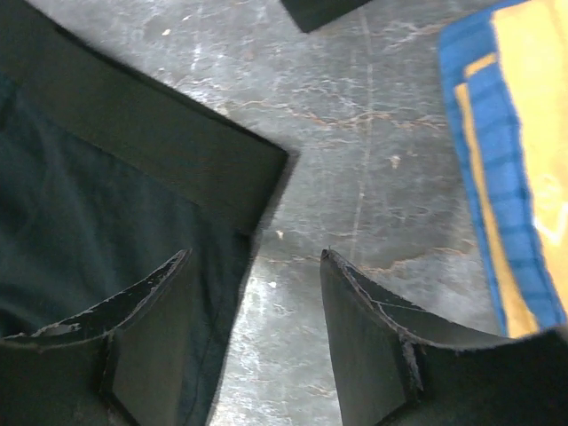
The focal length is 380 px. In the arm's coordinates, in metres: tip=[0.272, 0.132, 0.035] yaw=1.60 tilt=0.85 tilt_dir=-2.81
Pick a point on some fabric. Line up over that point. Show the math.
Fabric: at (539, 57)
Going straight down, the gripper lands at: (277, 246)
Error right in the picture: about 0.090 m
Error up in the picture: about 0.066 m
Picture right, in the arm's axes = (cos(yaw), sin(yaw)) = (cos(1.60), sin(1.60)) = (-0.029, 1.000)
Picture up, in the arm's axes = (-sin(yaw), cos(yaw)) = (-1.000, -0.029)
Move = error right * picture right + error up * picture up = 0.090 * (-0.029, 1.000) + 0.066 * (-1.000, -0.029) = (-0.069, 0.088) m
Goal = tip + move = (0.272, 0.132) + (-0.069, 0.088) = (0.203, 0.220) m
Length of the move = sqrt((-0.069)^2 + 0.088^2) = 0.112 m
Already lined up (within 0.02 m)? 0.112 >= 0.02, so no
